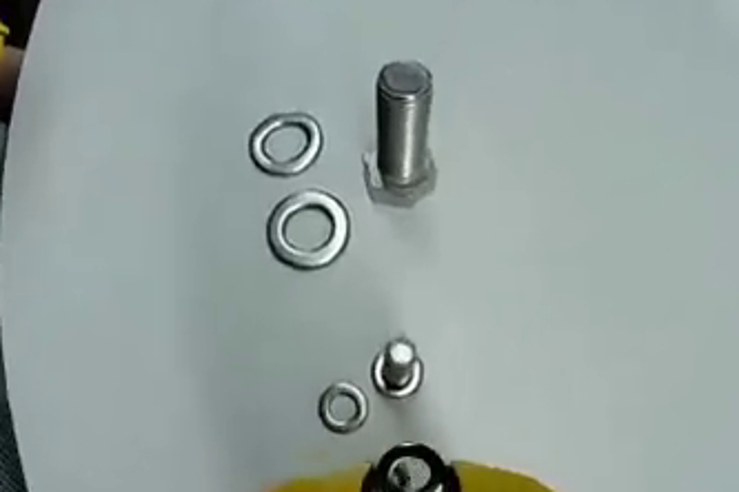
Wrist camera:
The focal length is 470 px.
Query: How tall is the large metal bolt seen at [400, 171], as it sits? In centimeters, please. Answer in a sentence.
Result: It stands 6.8 cm high.
